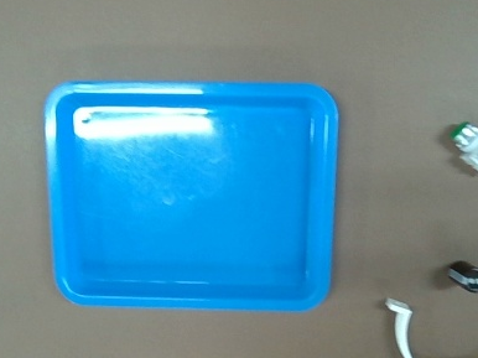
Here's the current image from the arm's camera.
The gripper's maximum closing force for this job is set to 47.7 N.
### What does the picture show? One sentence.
An empty blue tray sits on a brown surface, with a few small objects partly visible near the right edge.

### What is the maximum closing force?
47.7 N

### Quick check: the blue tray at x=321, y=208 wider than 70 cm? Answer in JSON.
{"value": false}

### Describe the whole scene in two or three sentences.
A rectangular blue tray with rounded corners lies empty on a plain brown surface, with bright light reflecting off it. To the right, a white and green object and a black object are cut off by the edge of the photo. A curved white piece is partly visible at the bottom right.

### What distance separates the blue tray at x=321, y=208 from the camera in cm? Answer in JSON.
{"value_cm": 56.1}

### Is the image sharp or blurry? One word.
Blurry

